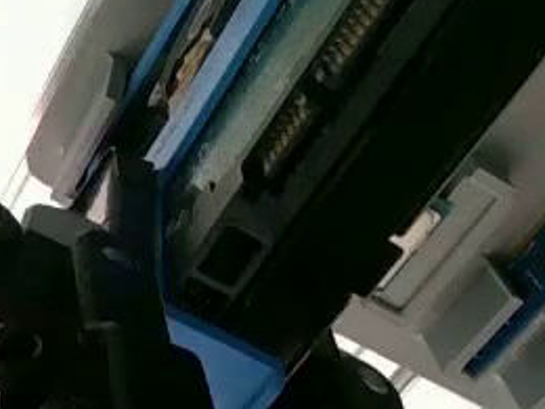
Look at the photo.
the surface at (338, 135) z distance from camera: 0.10 m
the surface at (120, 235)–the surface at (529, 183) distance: 0.19 m
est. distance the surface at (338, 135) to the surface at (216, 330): 0.03 m
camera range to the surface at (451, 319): 0.29 m
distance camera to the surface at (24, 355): 0.10 m
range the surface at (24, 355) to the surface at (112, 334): 0.02 m
